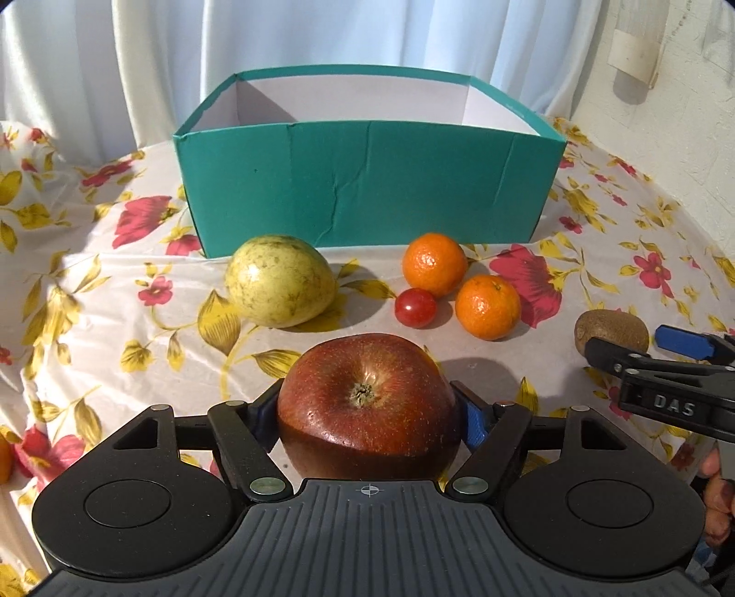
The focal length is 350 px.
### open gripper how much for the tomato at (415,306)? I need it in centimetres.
2.8 cm

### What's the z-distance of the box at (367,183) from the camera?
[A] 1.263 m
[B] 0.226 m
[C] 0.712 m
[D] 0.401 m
B

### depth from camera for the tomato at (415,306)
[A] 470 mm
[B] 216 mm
B

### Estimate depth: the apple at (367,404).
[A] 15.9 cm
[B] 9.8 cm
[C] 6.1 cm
B

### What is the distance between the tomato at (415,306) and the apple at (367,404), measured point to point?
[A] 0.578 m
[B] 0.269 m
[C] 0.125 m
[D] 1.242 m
C

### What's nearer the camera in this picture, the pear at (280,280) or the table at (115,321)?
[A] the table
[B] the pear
B

